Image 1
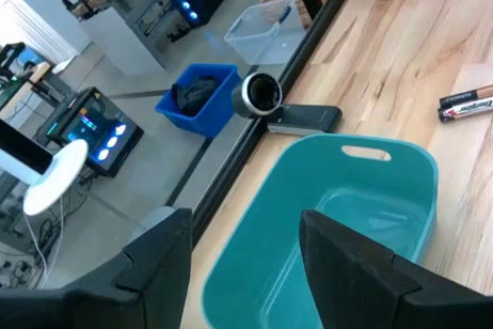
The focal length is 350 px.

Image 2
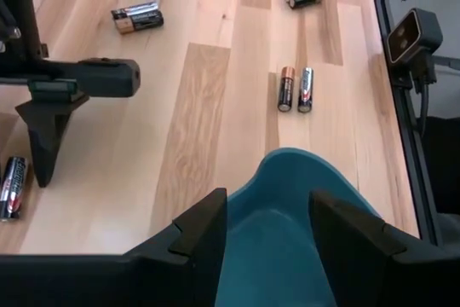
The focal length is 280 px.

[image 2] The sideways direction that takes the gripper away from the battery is right.
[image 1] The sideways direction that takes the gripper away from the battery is left.
